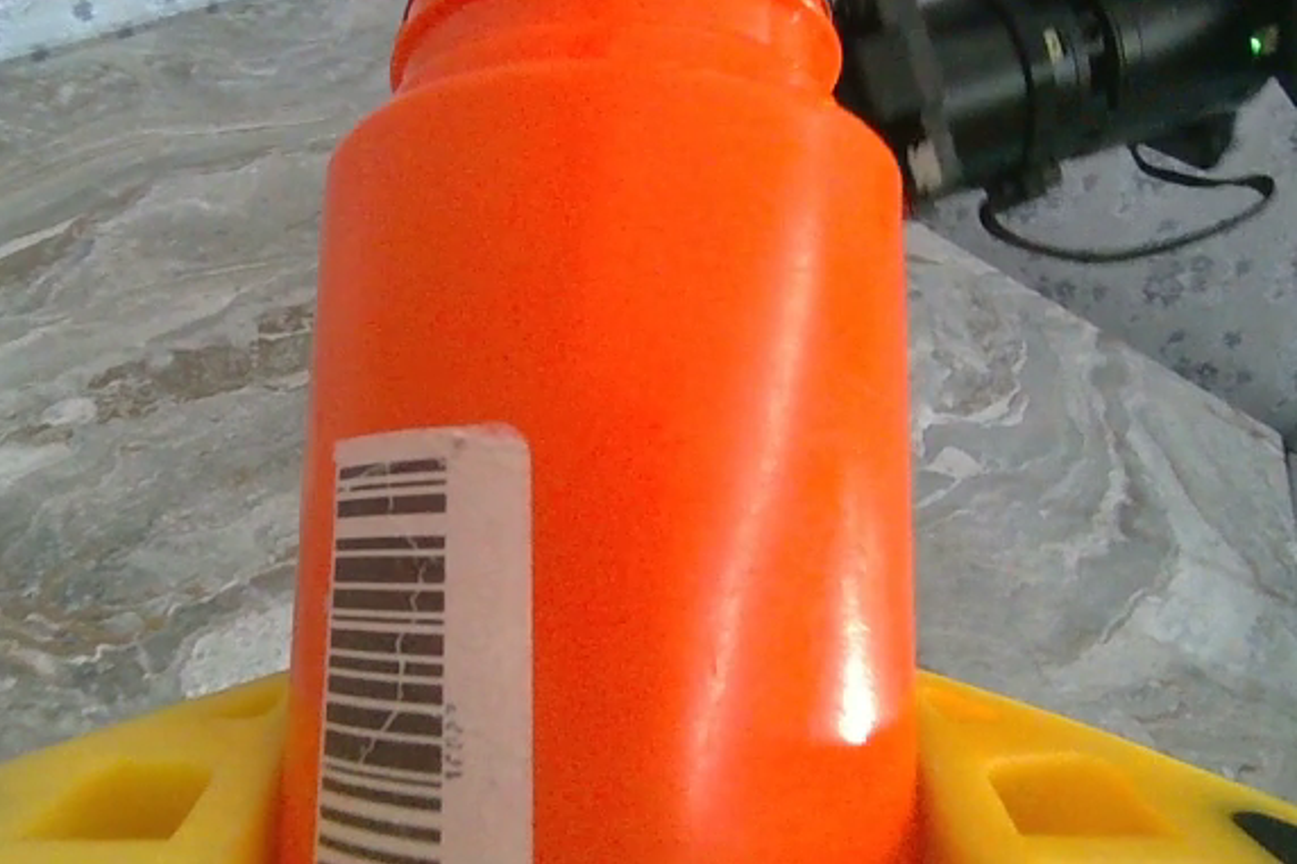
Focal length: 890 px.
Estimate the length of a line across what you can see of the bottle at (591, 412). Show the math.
True size ≈ 4.8 cm
Opposite edges: (311, 412), (908, 412)
Apparent size = 908 - 311 = 597 px
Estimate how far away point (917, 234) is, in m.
0.625
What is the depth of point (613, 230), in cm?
6.1
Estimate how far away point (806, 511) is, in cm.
6.2
